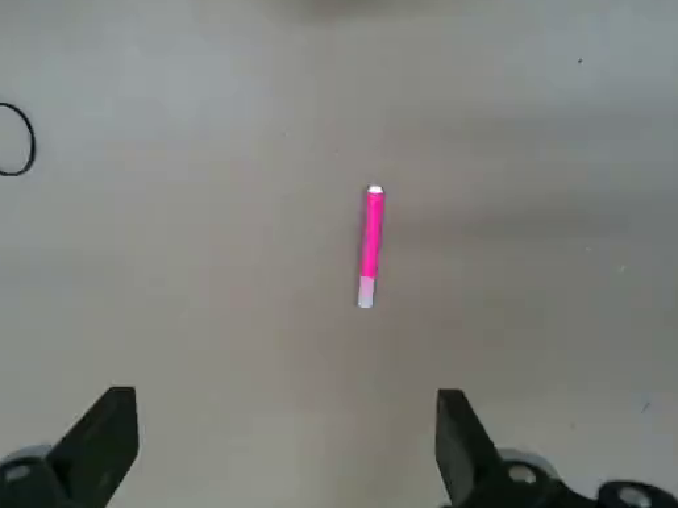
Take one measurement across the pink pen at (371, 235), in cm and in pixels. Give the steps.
True size ≈ 13.4 cm
Edge pixels: (365, 308), (376, 186)
Apparent size = √((376 - 365)² + (308 - 186)²) = 122 px
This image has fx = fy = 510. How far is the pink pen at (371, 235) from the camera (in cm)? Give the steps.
Distance from the camera = focal length × true size / apparent size = 510 × 13.4 / 122 = 56.0 cm
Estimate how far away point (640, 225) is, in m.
0.531
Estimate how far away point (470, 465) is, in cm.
10.5
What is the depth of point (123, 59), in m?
0.510
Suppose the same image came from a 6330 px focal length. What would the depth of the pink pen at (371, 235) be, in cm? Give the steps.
Distance from the camera = focal length × true size / apparent size = 6330 × 13.4 / 122 = 695.3 cm
